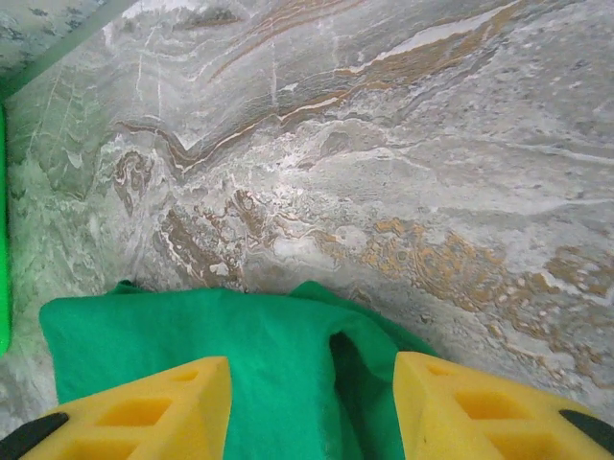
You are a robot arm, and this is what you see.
Subtracting the depth of the spot at pixel 91,426 from that of the spot at pixel 160,315 gives 0.164 m.
The Euclidean distance from the spot at pixel 91,426 to the spot at pixel 160,315 measures 0.174 m.
From the lens, the spot at pixel 364,212 is about 0.175 m away.
The distance between the lens and the spot at pixel 291,239 is 0.199 m.
The estimated depth of the spot at pixel 478,151 from the camera is 0.147 m.
From the look of it, the spot at pixel 475,80 is 0.148 m from the camera.
The camera is separated from the spot at pixel 585,142 by 0.127 m.
Taking depth into account, the spot at pixel 291,239 and the spot at pixel 364,212 are 0.045 m apart.
